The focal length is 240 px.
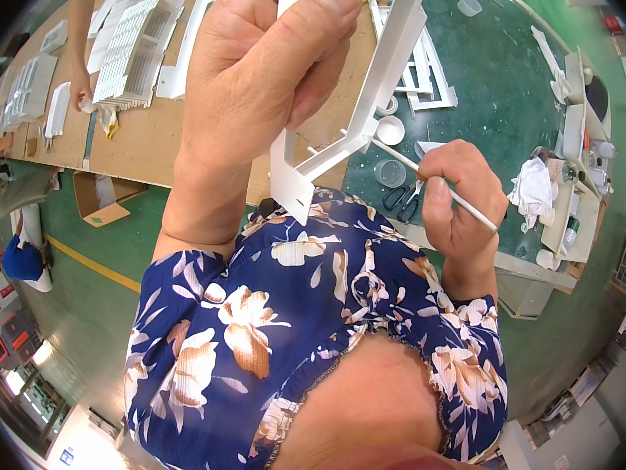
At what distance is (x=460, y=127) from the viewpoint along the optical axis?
1.636 feet

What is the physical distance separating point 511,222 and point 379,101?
69.1cm

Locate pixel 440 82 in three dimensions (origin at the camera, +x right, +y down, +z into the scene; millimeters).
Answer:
(315, -384, 449)

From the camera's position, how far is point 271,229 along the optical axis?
0.773ft

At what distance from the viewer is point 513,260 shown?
612 mm

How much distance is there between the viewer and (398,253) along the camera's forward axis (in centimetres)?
24.7

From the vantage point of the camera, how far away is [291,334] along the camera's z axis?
0.154 metres

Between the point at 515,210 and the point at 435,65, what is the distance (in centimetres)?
49.9

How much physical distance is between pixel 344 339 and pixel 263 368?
0.188ft

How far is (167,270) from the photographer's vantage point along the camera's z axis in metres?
0.186

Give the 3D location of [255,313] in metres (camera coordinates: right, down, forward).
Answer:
(-0.041, 0.056, 0.163)

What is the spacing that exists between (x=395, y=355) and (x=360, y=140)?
0.198 m

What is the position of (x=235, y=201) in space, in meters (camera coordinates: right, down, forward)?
(-0.067, -0.029, 0.199)

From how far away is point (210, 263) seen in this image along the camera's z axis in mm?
217

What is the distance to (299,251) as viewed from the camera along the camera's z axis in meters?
0.212

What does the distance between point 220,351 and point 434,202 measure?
0.576 feet

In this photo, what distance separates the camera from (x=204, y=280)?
0.191m
